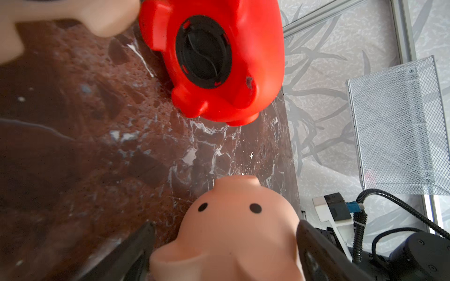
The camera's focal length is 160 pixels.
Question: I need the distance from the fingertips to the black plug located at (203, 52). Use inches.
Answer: 4.3 inches

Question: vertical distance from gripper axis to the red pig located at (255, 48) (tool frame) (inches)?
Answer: Up: 3.6 inches

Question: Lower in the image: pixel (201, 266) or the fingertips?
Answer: Pixel (201, 266)

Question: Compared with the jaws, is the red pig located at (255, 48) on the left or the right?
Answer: Right

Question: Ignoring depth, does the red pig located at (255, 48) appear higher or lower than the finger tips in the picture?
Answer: Higher

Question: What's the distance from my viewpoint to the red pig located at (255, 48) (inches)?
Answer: 4.0 inches

